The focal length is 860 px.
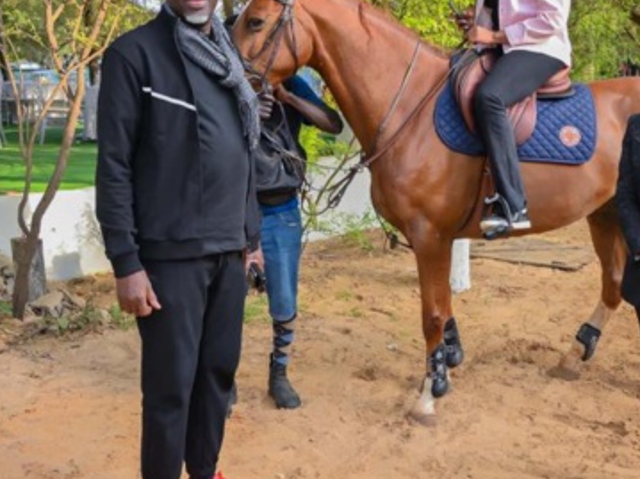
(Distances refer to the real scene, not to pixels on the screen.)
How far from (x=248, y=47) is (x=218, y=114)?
133cm

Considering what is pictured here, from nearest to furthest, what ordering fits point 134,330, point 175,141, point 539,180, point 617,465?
point 175,141 < point 617,465 < point 539,180 < point 134,330

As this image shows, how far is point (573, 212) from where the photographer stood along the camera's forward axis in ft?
16.2

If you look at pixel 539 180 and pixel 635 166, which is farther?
pixel 539 180

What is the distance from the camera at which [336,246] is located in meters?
8.85

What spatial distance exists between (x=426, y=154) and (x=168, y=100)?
6.32ft

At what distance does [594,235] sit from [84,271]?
4.16 metres

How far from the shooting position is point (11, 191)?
32.4ft

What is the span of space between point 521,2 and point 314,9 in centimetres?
108

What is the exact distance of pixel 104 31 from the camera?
24.2ft

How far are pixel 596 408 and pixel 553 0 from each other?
7.30 feet

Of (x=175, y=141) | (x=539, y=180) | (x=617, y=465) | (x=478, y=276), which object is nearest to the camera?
(x=175, y=141)

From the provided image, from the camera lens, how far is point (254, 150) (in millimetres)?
3201

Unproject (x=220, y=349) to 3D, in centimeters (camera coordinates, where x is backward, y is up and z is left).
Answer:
(-323, -41, 37)

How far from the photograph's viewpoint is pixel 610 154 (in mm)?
4959

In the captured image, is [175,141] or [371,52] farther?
[371,52]

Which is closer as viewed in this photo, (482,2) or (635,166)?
(635,166)

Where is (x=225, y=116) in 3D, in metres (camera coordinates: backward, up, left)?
(-3.04, 0.43, 0.33)

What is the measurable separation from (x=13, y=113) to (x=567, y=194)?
15.0m

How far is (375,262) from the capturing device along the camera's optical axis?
322 inches

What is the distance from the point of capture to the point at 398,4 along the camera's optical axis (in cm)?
689

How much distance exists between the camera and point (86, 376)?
5195 millimetres

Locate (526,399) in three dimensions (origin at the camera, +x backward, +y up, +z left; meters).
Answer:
(-4.87, -0.92, -1.18)
